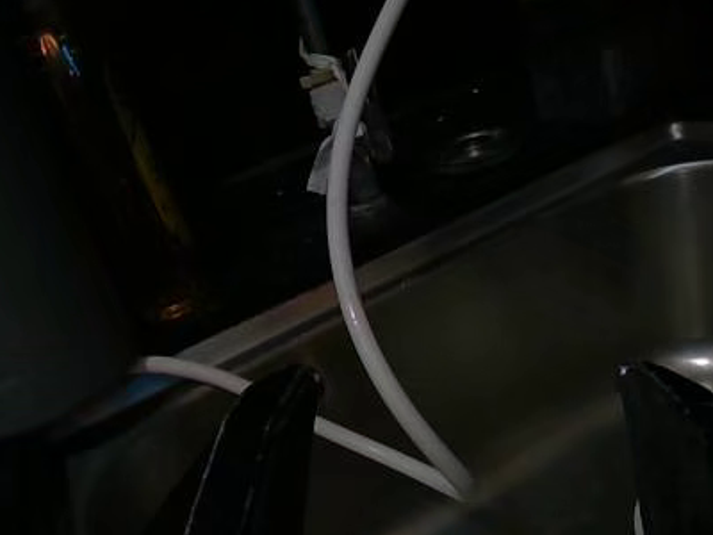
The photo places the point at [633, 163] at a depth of 531mm.
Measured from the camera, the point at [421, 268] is 469mm away.
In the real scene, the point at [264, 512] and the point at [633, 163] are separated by 516mm, point to point.
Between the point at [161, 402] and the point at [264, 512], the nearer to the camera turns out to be the point at [264, 512].
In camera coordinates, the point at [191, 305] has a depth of 449mm.
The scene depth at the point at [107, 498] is 374mm.
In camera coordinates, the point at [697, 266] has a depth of 528mm.
